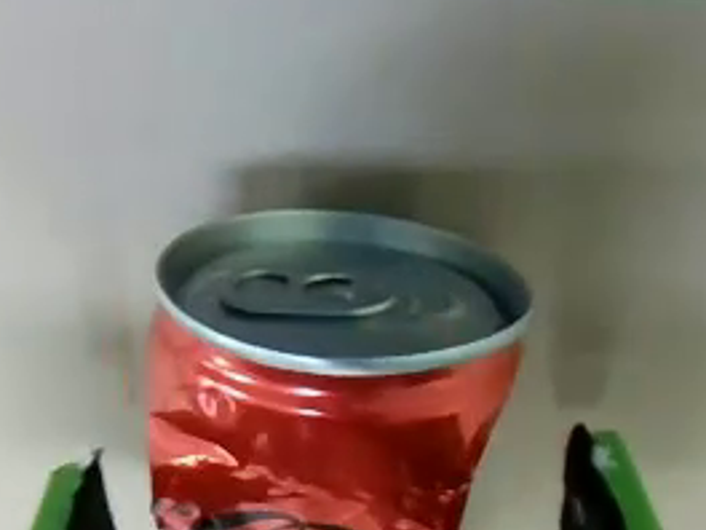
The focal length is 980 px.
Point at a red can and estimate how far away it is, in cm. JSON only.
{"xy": [332, 349], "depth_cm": 11.5}
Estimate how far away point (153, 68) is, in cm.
15.6
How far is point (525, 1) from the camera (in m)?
0.139
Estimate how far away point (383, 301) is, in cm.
12.7
